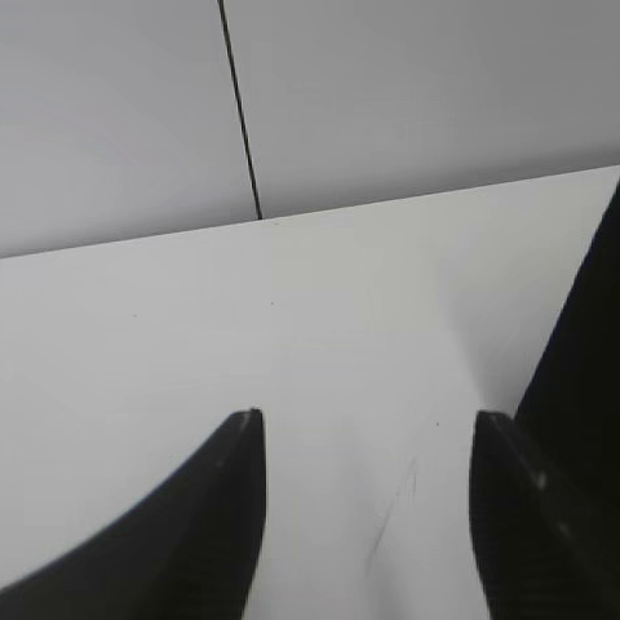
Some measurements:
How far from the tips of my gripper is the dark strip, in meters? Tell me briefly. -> The Euclidean distance from the gripper fingertips to the dark strip is 0.399 m.
